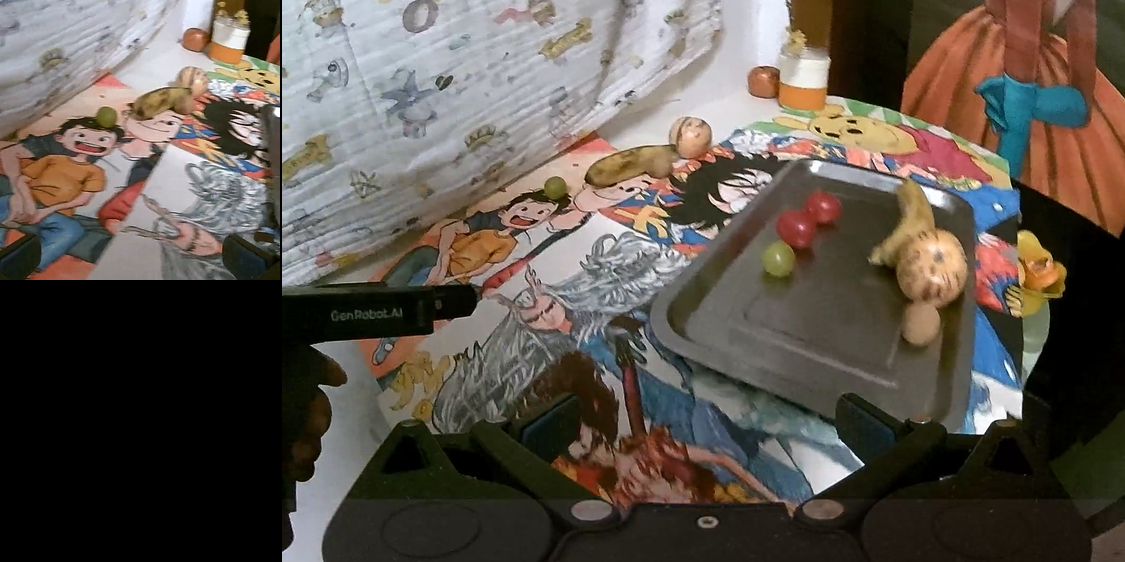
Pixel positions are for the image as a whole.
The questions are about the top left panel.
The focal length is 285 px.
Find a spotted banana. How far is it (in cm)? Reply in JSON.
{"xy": [162, 103], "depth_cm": 36.7}
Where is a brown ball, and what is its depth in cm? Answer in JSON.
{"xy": [195, 39], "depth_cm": 62.7}
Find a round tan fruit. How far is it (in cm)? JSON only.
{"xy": [192, 79], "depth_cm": 40.0}
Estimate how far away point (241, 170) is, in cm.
29.8
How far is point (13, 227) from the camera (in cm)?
20.7
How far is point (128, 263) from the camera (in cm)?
19.3
